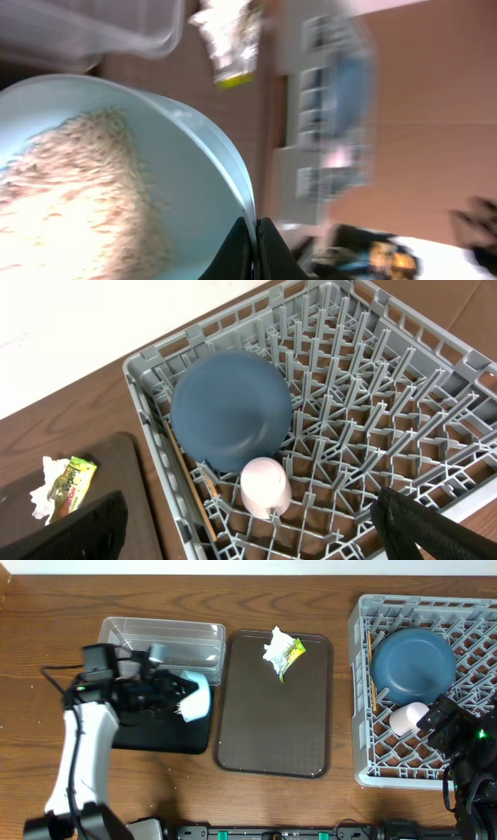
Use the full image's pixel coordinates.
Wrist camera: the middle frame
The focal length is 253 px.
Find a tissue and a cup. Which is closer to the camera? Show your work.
Tissue: pixel (46, 489), depth ≈ 44.3 cm
Cup: pixel (266, 483), depth ≈ 30.7 cm
Comparison: 30.7 < 44.3
Closer: cup
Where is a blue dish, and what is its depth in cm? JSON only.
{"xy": [230, 409], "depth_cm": 36.1}
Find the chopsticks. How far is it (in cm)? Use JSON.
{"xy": [190, 483], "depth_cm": 41.5}
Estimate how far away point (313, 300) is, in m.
0.568
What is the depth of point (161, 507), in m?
0.421
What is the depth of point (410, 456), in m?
0.391
